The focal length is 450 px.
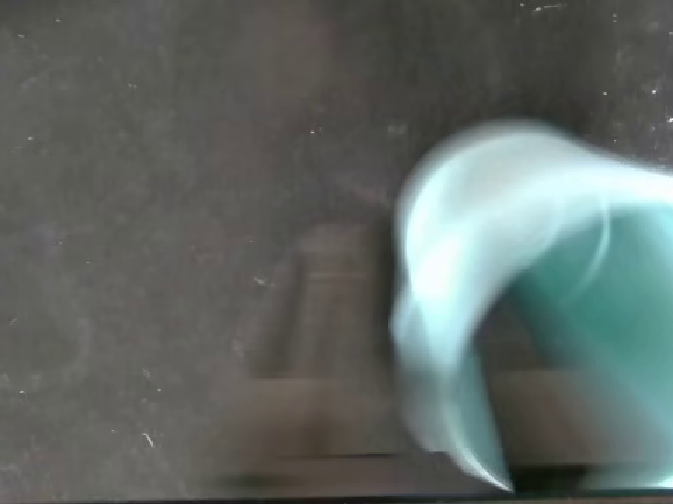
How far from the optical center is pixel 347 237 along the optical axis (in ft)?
0.568

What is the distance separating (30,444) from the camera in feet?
0.679

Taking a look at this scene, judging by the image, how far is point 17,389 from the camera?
7.69 inches

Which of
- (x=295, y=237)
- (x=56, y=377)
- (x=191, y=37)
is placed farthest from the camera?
(x=56, y=377)

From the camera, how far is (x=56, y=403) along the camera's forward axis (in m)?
0.199

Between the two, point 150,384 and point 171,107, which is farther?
point 150,384

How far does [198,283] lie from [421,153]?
3.86 inches

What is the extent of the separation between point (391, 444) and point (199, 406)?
8.9cm

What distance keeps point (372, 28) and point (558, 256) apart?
10.0cm

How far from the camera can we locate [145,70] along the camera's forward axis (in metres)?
0.148

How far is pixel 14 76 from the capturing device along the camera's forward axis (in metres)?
0.147

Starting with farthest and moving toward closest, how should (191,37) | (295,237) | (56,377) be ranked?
(56,377), (295,237), (191,37)

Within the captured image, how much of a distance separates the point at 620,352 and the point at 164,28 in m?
0.169

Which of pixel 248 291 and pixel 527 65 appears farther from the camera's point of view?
pixel 248 291

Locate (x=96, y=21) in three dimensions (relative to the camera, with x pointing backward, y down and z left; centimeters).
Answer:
(-14.2, -7.1, 7.4)

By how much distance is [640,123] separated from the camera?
16.0cm

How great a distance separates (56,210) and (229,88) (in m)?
0.077

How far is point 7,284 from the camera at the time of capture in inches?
6.94

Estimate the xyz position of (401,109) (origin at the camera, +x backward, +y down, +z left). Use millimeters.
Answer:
(-155, -49, -23)

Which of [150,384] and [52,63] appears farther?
[150,384]

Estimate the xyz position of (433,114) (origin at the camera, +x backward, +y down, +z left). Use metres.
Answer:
(-0.156, -0.048, -0.034)

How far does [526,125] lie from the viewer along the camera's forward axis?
158 millimetres

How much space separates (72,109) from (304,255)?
9.2 centimetres
